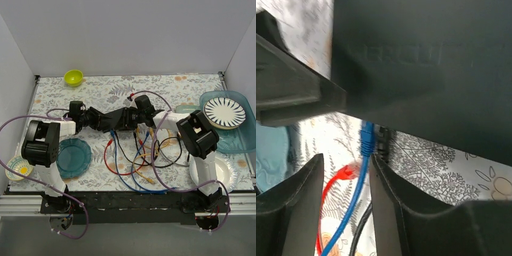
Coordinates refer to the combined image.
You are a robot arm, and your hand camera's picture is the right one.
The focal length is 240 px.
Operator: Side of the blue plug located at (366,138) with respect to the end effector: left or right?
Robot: right
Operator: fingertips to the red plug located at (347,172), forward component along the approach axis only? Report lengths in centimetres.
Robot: 4.2
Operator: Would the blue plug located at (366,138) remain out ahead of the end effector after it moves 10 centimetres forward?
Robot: no
